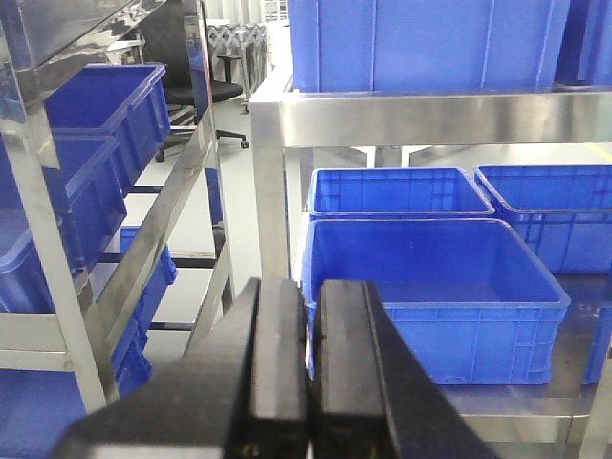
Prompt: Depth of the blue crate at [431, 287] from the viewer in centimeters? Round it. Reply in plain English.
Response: From where the picture was taken, the blue crate at [431, 287] is about 103 cm away.

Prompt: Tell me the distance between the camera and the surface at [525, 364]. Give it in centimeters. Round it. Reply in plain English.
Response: Along the camera's viewing axis, the surface at [525, 364] is 78 cm out.

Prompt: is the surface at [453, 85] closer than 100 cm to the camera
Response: yep

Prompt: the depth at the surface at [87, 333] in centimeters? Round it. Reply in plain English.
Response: The camera sees the surface at [87, 333] at a depth of 66 cm.

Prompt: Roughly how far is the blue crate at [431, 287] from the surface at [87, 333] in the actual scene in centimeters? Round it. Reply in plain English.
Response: In the real scene, the blue crate at [431, 287] and the surface at [87, 333] are separated by 70 cm, point to point.

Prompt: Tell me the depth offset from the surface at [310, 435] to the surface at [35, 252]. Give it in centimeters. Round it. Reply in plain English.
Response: With the surface at [310, 435] set to zero depth, the surface at [35, 252] sits at 57 cm.

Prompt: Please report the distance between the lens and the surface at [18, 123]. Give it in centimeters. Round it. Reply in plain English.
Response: The surface at [18, 123] has a depth from the camera of 53 cm.

